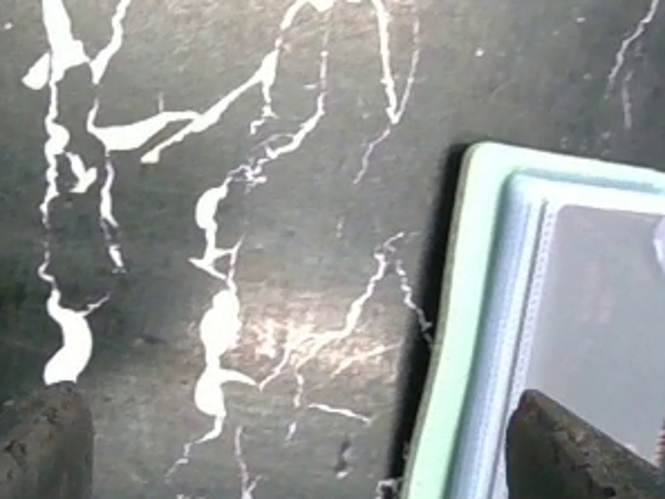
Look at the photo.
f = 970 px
1. Can you see whether the spot at pixel x=122, y=133 or the spot at pixel x=639, y=323 is farther from the camera? Reply in plain English.
I'd go with the spot at pixel x=639, y=323.
2. Estimate the distance from the camera to the spot at pixel x=256, y=245. No need to be exact. Reply in plain English.
Its depth is about 9 in.
3. I want to know how far the spot at pixel x=21, y=182 is from the camera. No need to be exact. Reply in plain English.
It's 8 in away.
4. How far back from the lens is the spot at pixel x=14, y=399? No need to be exact. Reply in plain English.
Somewhere near 8 in.
